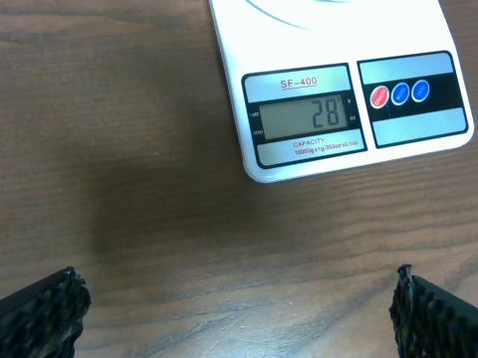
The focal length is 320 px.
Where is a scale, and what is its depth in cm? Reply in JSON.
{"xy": [343, 70], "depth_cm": 19.6}
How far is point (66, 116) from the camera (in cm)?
18.7
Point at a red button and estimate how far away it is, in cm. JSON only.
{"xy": [380, 93], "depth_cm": 19.8}
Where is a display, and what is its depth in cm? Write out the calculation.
Position in the image: (312, 114)
Edge pixels: (262, 122), (344, 110)
Span in the image = sqrt((344 - 262)^2 + (122 - 110)^2) = 83 px
True span: about 5.1 cm
Distance = focal length * true span / span in the image = 320 * 5.1 / 83 = 19.7 cm
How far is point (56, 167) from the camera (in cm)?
18.0
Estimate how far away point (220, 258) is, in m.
0.18
